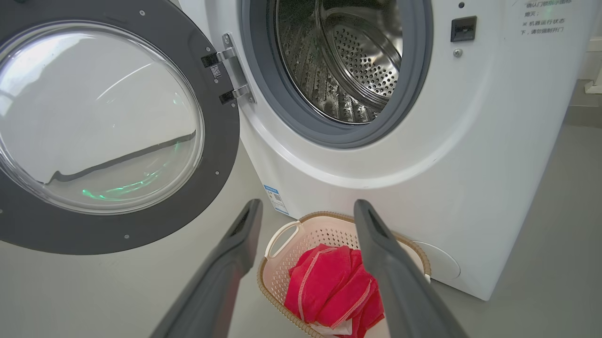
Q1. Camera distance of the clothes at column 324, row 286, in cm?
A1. 37.5cm.

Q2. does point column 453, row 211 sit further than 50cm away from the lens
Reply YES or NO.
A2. NO.

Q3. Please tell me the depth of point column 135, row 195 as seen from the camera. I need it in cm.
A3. 45.6cm.

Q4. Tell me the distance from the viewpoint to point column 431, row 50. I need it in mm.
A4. 255mm.

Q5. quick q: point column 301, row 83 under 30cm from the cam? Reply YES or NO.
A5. NO.

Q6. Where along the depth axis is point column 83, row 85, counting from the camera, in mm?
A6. 352mm.

